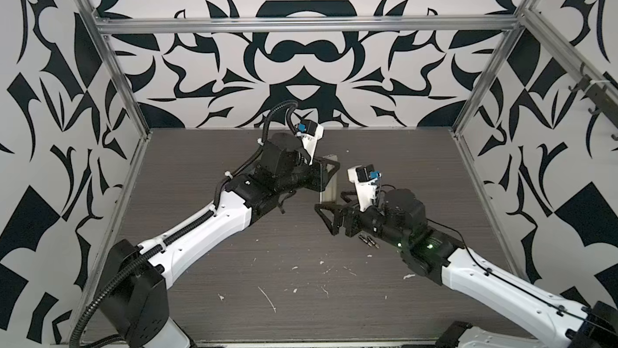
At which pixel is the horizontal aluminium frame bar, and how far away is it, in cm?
(105, 25), 93.0 cm
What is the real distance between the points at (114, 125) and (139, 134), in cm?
16.0
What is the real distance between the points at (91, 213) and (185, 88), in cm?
48.8
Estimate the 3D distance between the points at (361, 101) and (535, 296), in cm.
82.0
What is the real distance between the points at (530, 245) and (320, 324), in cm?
62.2
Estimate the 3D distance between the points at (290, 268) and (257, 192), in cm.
40.2
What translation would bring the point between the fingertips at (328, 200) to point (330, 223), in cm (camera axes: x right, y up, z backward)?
-0.2, -4.3, 6.2
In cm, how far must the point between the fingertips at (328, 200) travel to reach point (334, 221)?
9.9
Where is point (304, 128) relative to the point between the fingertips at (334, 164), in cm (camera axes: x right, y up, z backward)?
-7.5, 7.3, 9.2
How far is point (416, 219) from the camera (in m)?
0.58
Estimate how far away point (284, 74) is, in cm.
109.5
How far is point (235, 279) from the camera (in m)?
0.89
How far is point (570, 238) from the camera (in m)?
0.77
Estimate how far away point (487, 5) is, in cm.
92.4
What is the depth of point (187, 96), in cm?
115.6
